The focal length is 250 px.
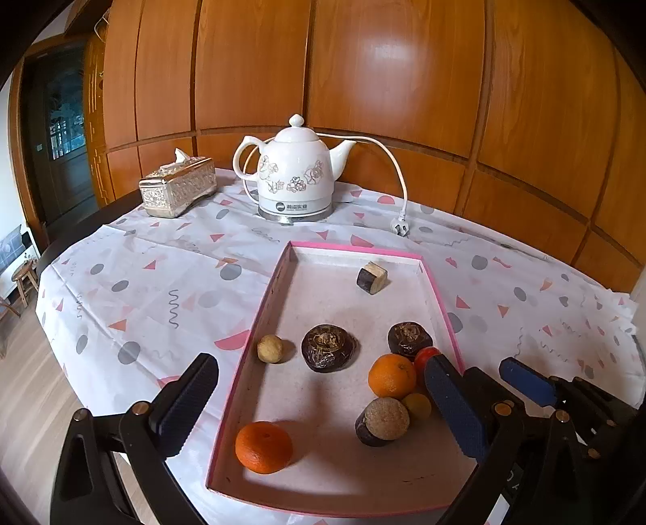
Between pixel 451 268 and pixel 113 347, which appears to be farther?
pixel 451 268

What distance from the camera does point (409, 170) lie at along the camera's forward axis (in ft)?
1.543

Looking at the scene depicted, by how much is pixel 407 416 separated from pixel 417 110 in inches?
20.32

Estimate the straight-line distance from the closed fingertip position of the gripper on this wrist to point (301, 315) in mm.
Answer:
130

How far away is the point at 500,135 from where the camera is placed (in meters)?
0.339

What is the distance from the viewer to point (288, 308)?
0.266m

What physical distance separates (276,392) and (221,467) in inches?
3.12

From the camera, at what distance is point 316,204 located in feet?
1.431

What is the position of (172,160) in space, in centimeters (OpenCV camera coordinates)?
(-50.4, -41.5, 66.3)

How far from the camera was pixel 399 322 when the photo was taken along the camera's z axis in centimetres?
25.9

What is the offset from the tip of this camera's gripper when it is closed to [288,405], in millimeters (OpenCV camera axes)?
(-25, 64, 50)

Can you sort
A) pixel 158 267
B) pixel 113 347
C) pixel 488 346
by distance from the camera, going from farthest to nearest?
pixel 158 267 > pixel 488 346 > pixel 113 347

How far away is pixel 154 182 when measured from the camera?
0.409m

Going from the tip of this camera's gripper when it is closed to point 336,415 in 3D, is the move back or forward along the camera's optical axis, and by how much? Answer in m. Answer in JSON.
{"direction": "forward", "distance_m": 0.046}

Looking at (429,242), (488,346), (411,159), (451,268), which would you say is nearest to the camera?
(488,346)

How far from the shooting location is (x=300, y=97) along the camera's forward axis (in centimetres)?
44.9

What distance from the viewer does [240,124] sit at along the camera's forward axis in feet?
1.745

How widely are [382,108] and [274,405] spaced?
53.7 centimetres

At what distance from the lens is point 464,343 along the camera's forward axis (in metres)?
0.233

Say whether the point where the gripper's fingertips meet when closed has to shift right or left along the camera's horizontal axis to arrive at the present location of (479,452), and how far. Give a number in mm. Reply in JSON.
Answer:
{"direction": "right", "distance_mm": 51}

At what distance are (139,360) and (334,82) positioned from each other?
58.8cm

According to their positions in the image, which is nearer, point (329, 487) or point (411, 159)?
point (329, 487)

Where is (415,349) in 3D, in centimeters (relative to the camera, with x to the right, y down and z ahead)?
(8.6, 6.1, 20.6)

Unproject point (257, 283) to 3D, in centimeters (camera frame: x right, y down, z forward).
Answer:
(-7.7, 0.2, 29.9)

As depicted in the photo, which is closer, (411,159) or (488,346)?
(488,346)

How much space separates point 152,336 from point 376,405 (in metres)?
0.231

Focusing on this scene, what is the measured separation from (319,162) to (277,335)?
30.3cm
